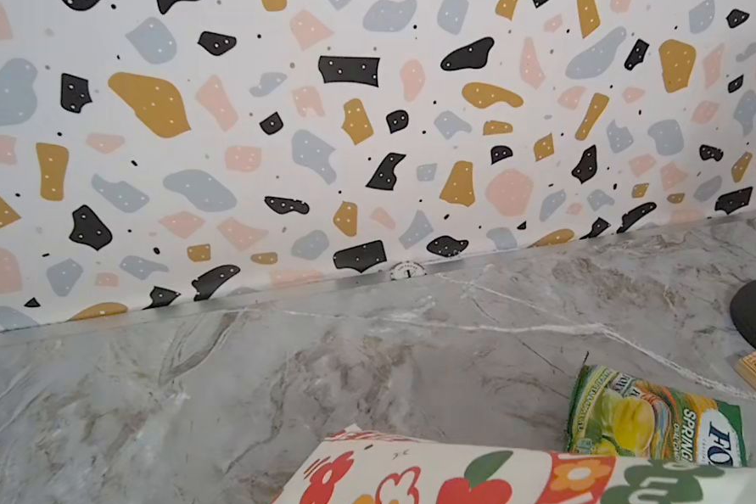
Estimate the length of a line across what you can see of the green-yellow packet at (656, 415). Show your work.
True size ~ 15.0 cm
Edge pixels: (570, 408), (742, 423)
Apparent size = sqrt((742 - 570)**2 + (423 - 408)**2) = 173 px
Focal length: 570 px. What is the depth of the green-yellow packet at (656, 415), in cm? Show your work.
Depth = focal length * true size / apparent size = 570 * 15.0 / 173 = 49.4 cm
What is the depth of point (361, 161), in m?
0.545
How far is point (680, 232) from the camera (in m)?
0.702
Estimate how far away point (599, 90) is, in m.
0.581
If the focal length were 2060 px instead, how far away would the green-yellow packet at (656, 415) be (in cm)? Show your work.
Depth = focal length * true size / apparent size = 2060 * 15.0 / 173 = 178.6 cm
